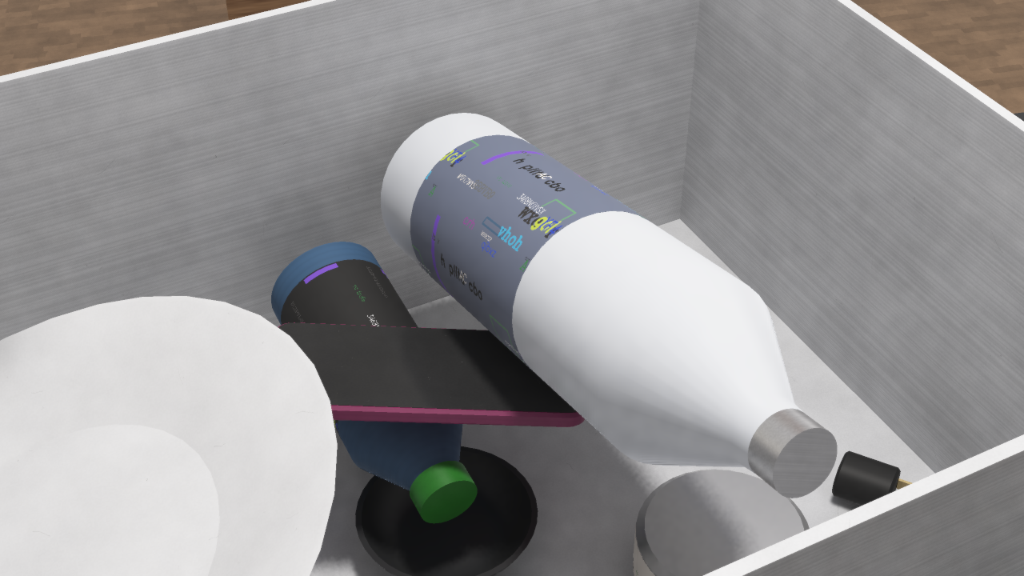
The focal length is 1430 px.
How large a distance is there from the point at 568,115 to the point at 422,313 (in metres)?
0.148

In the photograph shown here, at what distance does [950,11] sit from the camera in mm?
2841

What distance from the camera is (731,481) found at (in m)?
0.712

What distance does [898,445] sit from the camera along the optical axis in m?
0.778

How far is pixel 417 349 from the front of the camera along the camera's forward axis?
700 millimetres

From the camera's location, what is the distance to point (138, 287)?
762 mm

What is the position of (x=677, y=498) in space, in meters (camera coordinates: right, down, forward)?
(0.082, 0.104, 0.703)

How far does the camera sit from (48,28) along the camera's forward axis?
9.185 feet

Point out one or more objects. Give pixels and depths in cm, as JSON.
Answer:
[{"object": "plug", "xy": [866, 479], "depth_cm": 73.2}, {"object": "bottle", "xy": [602, 305], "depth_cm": 58.8}]

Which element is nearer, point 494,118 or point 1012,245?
point 1012,245

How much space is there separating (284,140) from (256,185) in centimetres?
2.9

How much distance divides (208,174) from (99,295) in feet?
0.288

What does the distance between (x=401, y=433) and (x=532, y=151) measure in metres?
0.156

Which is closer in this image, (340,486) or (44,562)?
(44,562)

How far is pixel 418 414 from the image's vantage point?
658 millimetres

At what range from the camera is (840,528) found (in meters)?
0.453

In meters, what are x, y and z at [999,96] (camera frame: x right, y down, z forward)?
(0.890, -0.350, 2.603)
